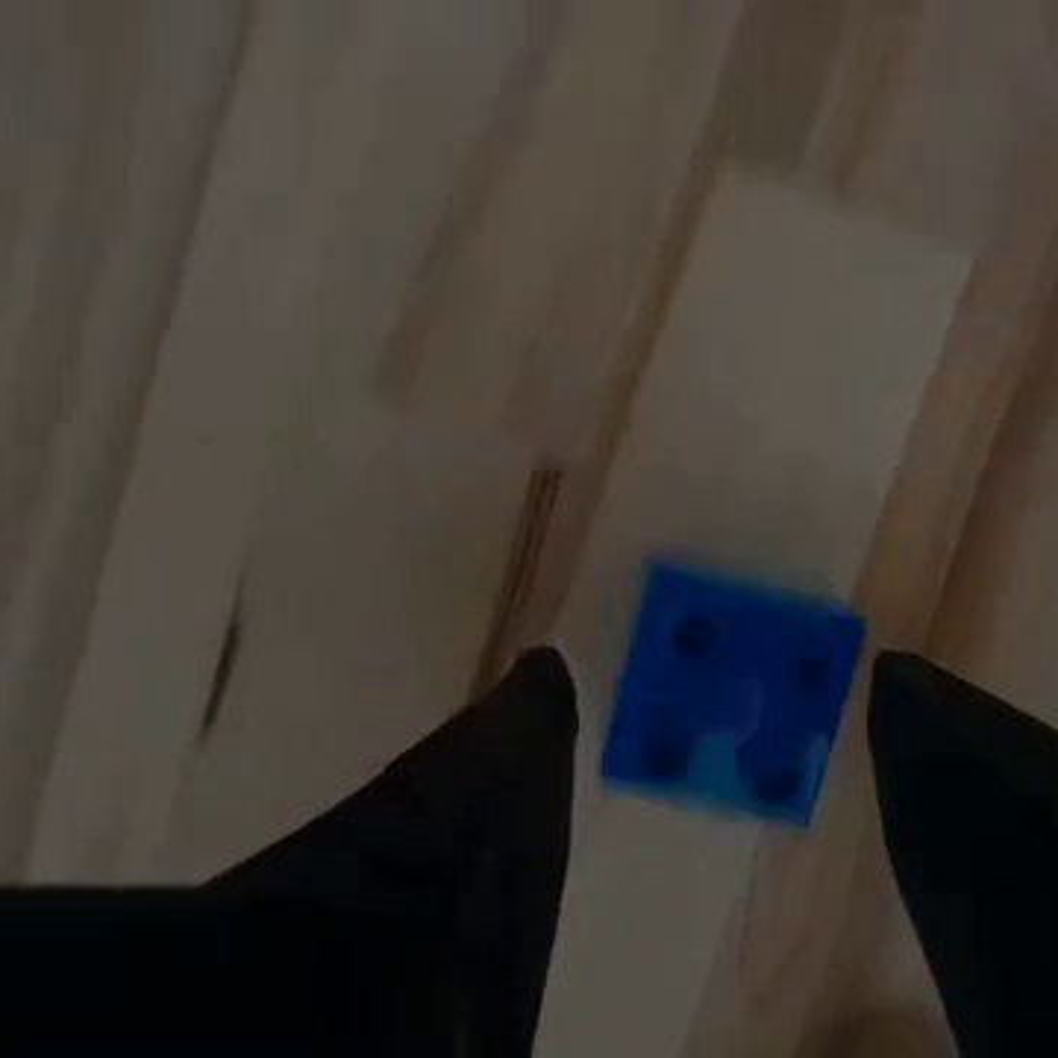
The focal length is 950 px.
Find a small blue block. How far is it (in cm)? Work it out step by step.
Location: (727, 692)
Opposite edges: (704, 805), (760, 583)
Size in pixels = sqrt((760 - 704)^2 + (805 - 583)^2) = 229 px
Actual size ≈ 3.1 cm
Depth = focal length * actual size / size in pixels = 950 * 3.1 / 229 = 12.9 cm
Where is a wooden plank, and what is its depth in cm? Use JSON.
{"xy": [774, 383], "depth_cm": 14.7}
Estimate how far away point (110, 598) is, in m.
0.15
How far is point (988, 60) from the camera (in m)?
0.14
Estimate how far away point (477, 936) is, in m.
0.07
